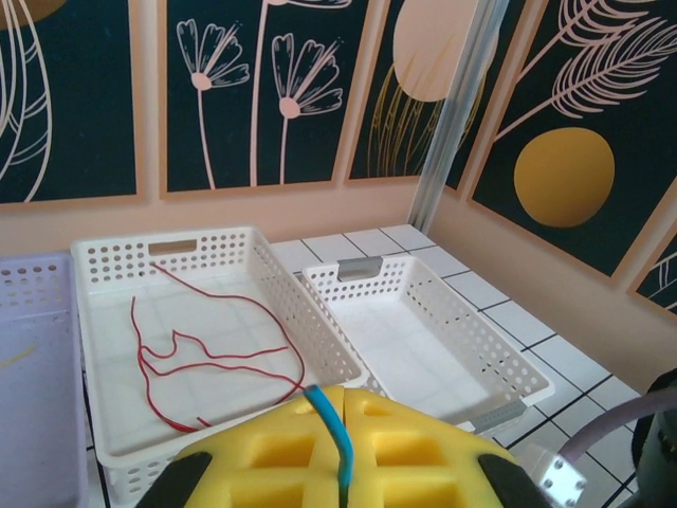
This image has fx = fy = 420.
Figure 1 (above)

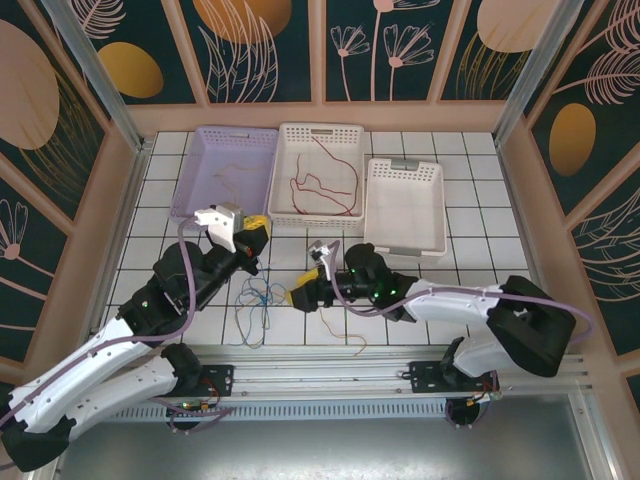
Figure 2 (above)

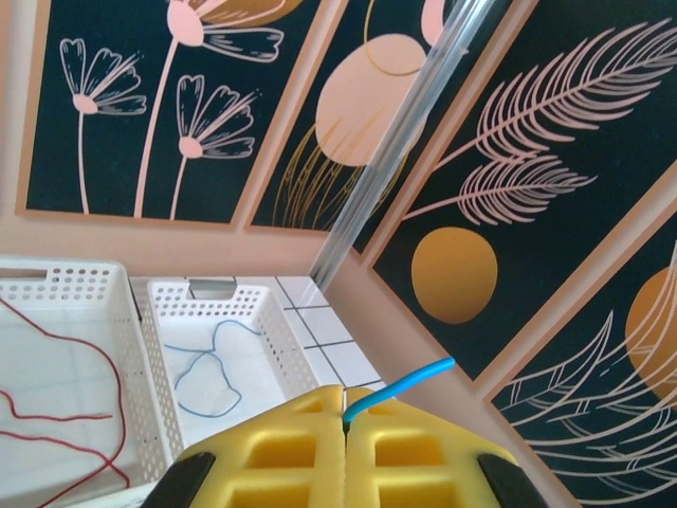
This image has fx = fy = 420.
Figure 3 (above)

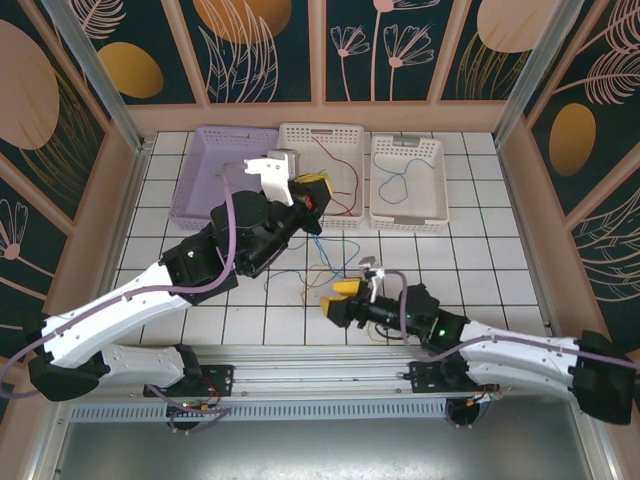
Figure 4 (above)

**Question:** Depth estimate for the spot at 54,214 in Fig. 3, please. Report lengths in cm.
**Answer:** 58.5 cm.

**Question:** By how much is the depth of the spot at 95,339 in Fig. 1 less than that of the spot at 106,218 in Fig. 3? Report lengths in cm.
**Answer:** 13.1 cm.

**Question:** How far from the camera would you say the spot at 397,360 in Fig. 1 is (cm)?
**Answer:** 58.4 cm.

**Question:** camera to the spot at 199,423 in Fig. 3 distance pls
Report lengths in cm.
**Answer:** 55.0 cm.

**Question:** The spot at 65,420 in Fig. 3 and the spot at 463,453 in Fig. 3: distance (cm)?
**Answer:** 55.2 cm.

